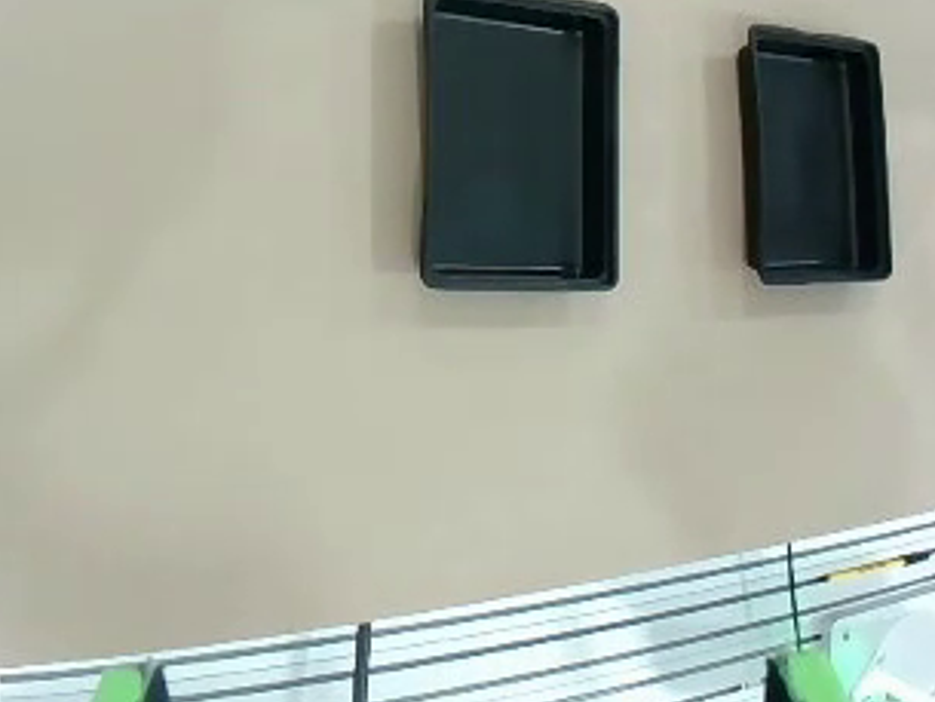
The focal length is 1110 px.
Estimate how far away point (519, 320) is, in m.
0.72
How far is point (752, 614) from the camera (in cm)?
98.8
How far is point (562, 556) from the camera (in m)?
0.74
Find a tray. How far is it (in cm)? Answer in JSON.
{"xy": [813, 99], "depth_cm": 82.5}
